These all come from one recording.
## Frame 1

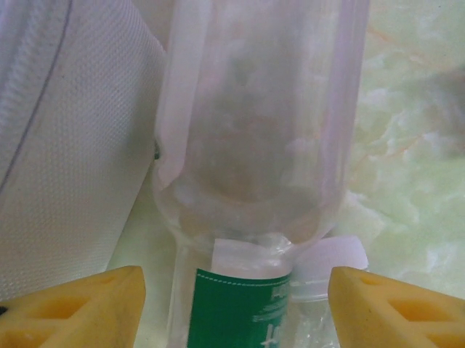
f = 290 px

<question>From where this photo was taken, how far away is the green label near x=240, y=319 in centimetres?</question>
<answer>8.5 cm.</answer>
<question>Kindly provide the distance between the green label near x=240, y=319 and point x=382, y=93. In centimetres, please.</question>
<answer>11.7 cm.</answer>
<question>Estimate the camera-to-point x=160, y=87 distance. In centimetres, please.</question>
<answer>12.9 cm.</answer>
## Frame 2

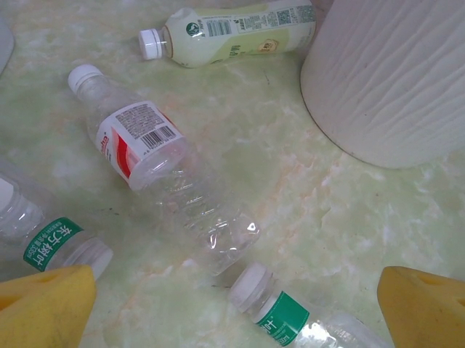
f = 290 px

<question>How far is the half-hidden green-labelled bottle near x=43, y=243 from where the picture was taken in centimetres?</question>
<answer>20.1 cm.</answer>
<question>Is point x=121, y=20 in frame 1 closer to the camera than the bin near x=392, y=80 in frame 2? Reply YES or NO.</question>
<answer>YES.</answer>
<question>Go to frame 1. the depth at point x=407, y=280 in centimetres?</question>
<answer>12.6 cm.</answer>
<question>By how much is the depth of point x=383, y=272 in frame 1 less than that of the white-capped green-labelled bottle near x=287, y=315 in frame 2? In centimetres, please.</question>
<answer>8.9 cm.</answer>
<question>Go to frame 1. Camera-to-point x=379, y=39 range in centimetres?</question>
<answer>13.5 cm.</answer>
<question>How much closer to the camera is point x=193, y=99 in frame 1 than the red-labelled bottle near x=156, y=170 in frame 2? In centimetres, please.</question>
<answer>9.5 cm.</answer>
